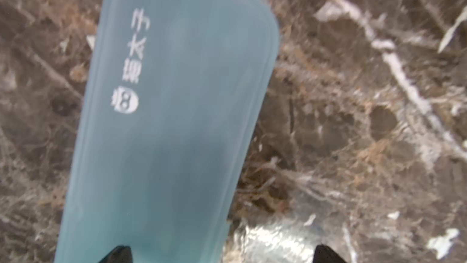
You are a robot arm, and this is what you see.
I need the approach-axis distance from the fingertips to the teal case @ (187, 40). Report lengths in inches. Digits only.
1.7
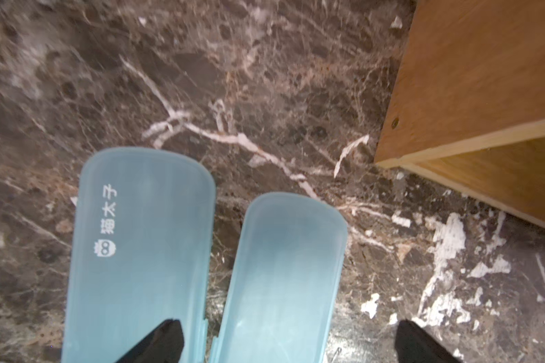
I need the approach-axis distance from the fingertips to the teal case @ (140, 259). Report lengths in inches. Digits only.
1.8
